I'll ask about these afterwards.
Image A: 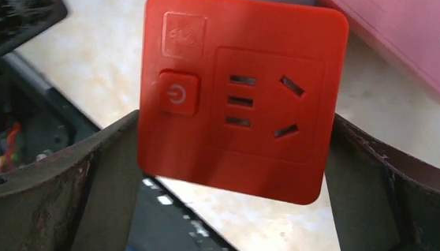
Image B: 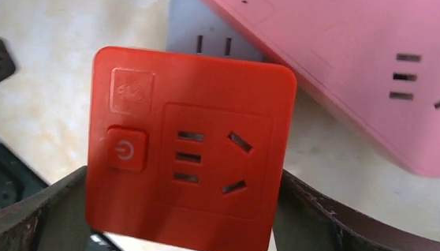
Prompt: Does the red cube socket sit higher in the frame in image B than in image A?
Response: No.

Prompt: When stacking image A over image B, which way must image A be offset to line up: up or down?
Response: Down.

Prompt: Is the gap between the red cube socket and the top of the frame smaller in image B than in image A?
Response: No.

